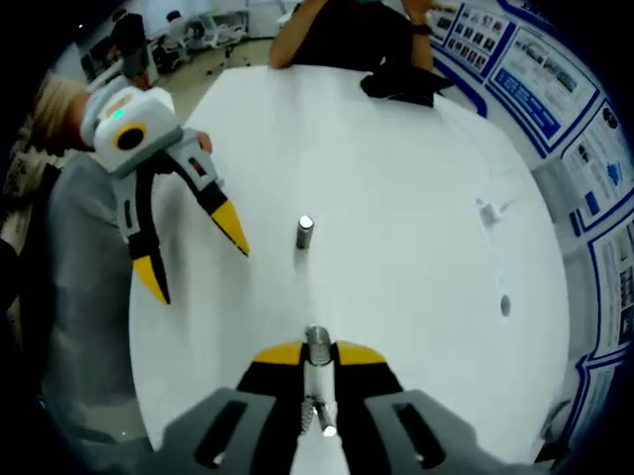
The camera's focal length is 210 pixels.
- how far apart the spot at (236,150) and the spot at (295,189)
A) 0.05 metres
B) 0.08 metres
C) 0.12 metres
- C
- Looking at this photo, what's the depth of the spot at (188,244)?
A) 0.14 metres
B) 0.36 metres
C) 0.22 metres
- C
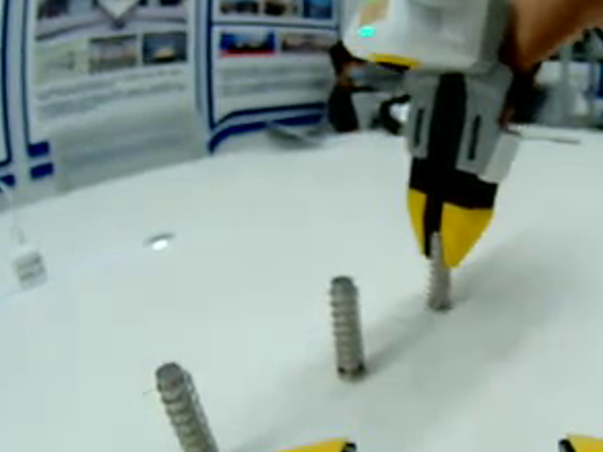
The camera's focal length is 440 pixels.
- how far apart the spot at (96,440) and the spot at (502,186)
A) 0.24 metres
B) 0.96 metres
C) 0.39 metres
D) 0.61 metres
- D
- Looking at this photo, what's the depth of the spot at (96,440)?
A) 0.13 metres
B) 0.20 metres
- B
